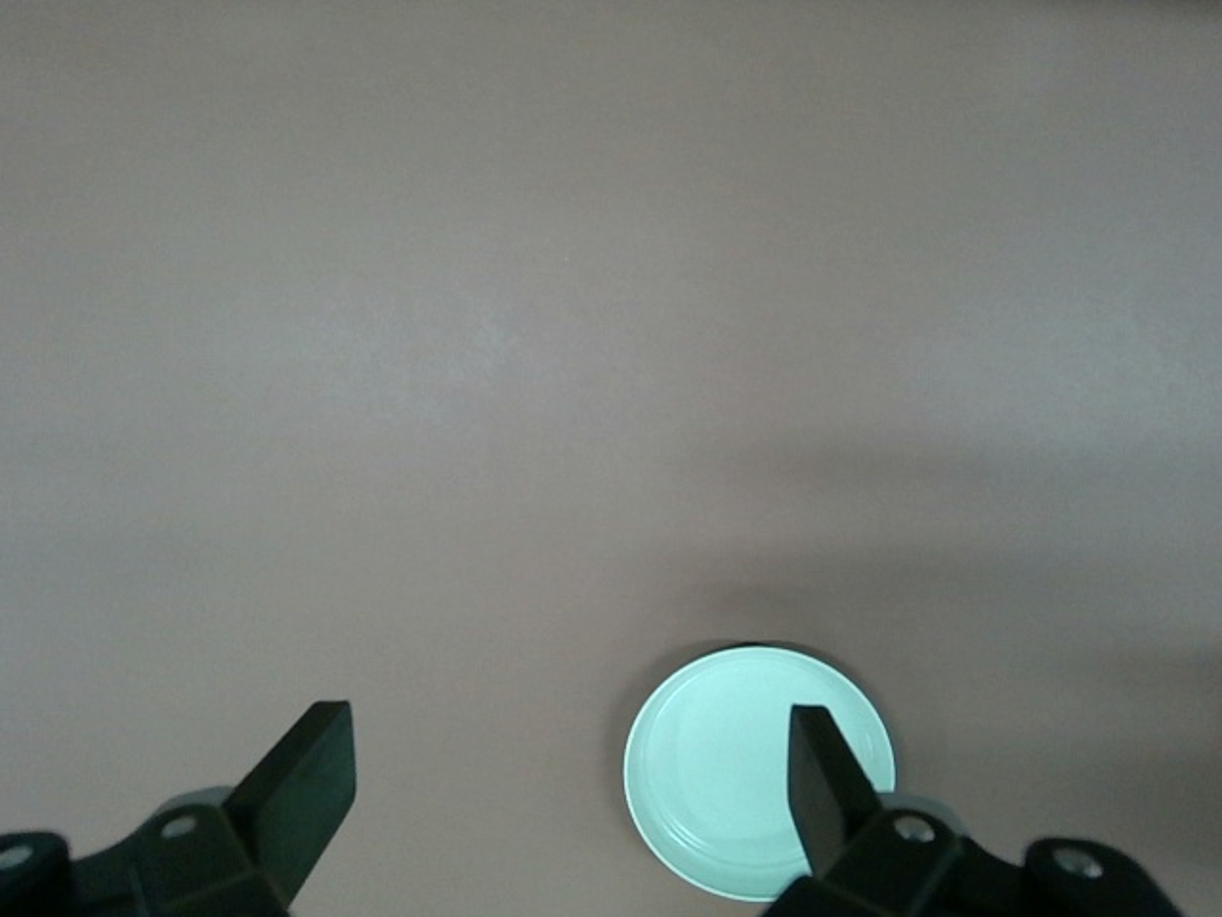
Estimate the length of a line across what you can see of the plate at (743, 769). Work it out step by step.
Actual span ≈ 18.6 cm
Edge pixels: (656, 855), (840, 675)
Span in pixels = sqrt((840 - 656)^2 + (855 - 675)^2) = 257 px
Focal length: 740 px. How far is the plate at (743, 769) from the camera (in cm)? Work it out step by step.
Depth = focal length * actual span / span in pixels = 740 * 18.6 / 257 = 53.6 cm
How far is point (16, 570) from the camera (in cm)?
55.6
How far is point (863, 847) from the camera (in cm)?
9.3
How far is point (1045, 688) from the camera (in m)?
0.535
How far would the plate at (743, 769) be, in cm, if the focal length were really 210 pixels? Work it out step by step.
Depth = focal length * actual span / span in pixels = 210 * 18.6 / 257 = 15.2 cm
